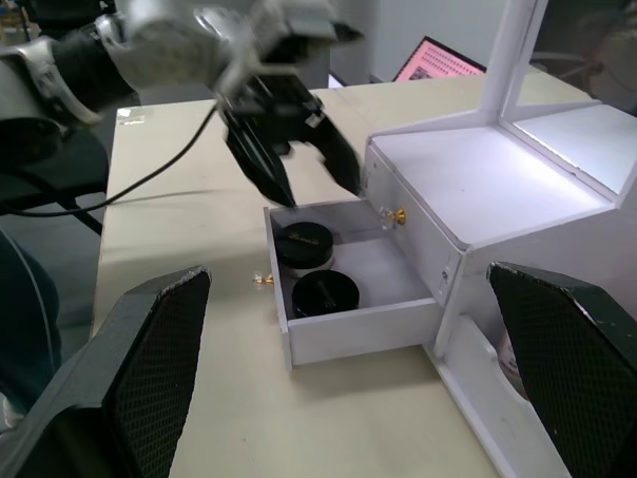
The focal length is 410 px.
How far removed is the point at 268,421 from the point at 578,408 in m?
0.25

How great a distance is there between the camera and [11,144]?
12.57 inches

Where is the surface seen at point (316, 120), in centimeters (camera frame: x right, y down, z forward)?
(-0.1, -9.4, 32.8)

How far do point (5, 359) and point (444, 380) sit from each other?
29.43 inches

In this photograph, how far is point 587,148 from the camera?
0.35m

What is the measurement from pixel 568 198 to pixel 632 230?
0.160 feet

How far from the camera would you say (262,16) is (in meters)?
0.26

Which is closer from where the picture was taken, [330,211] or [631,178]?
[631,178]

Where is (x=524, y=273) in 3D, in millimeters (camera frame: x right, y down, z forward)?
(45, 8, 90)

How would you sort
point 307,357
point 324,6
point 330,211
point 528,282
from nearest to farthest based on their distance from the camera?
point 528,282, point 324,6, point 307,357, point 330,211

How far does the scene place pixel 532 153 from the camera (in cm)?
35.2

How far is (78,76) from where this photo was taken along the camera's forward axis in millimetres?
315

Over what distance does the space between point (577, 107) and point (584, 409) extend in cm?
44.6

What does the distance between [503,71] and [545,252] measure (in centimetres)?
18.8

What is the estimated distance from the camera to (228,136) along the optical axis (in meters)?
0.30

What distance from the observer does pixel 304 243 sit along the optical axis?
37.6 cm

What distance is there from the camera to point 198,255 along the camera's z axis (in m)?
0.42

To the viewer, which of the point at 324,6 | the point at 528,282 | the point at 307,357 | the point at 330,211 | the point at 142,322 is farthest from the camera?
the point at 330,211

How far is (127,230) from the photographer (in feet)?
1.48

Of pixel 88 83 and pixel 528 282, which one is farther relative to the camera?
pixel 88 83

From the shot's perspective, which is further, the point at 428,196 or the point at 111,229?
the point at 111,229

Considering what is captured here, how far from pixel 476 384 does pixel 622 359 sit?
0.785 feet

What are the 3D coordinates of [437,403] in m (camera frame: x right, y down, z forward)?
(0.088, 0.121, 0.302)
